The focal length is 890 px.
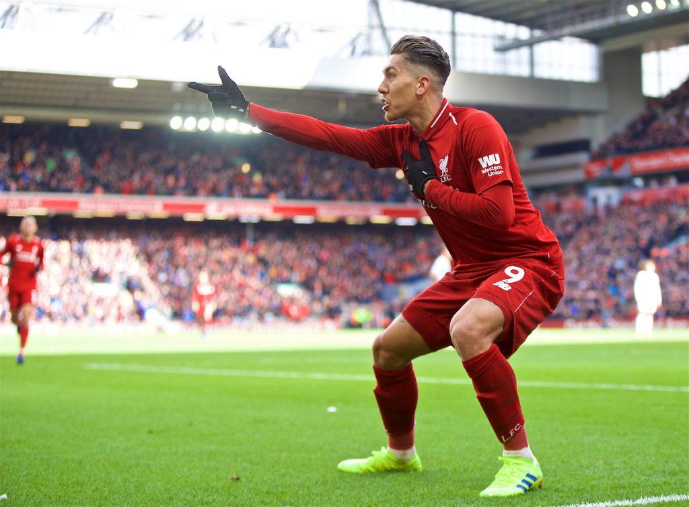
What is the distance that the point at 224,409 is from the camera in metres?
8.82

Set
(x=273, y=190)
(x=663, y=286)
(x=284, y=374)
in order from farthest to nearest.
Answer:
(x=273, y=190) > (x=663, y=286) > (x=284, y=374)

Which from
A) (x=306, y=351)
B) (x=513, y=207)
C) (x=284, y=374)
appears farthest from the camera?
(x=306, y=351)

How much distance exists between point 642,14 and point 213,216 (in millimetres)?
22918

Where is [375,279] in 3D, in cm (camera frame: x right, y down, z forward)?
(169, 141, 4778)

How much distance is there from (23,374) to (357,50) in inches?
1240

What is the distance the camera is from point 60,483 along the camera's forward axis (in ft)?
16.1

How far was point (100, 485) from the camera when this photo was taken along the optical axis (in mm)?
4891

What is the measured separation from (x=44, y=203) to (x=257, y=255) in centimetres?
1095

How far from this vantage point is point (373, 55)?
1811 inches

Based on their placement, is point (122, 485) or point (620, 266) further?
point (620, 266)

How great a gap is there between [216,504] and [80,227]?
4145 cm

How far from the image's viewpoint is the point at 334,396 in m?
10.1

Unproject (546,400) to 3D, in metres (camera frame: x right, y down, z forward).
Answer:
(2.07, 1.52, 9.12)

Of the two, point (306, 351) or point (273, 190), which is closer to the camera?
point (306, 351)

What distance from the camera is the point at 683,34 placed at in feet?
152

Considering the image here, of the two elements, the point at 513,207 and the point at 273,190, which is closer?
the point at 513,207

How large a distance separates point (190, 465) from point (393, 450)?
1.29 m

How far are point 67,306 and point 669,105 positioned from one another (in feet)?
109

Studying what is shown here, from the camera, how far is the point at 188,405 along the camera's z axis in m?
9.18

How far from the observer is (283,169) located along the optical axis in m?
49.4

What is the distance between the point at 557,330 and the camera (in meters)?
35.7

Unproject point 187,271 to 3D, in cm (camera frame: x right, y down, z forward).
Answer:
(-754, 84, 4256)
